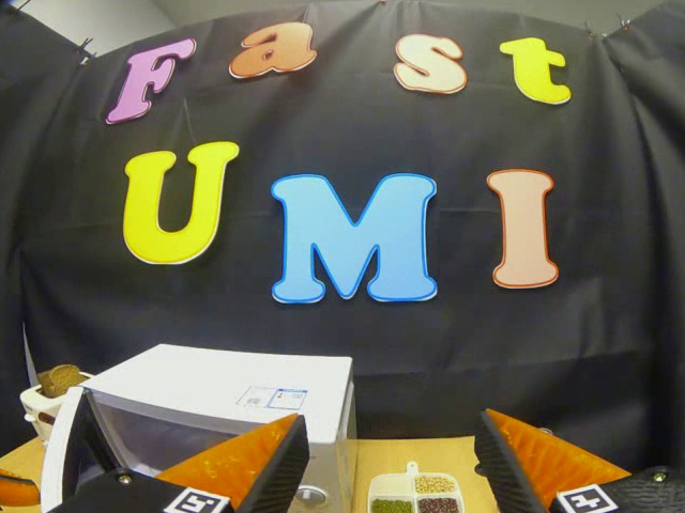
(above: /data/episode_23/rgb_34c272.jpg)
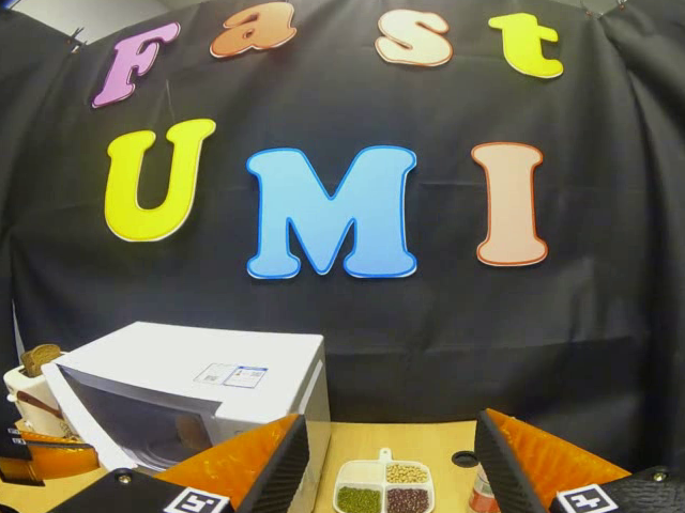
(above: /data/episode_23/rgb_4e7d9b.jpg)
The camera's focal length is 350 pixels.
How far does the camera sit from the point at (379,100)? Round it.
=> Around 64 centimetres.
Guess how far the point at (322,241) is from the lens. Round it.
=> 65 centimetres.
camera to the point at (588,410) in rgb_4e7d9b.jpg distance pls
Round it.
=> The depth is 54 centimetres.
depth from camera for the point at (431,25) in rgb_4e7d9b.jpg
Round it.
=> I'd estimate 64 centimetres.
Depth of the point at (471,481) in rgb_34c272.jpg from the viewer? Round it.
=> Close to 45 centimetres.
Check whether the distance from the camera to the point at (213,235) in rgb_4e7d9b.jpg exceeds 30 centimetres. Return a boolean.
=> true
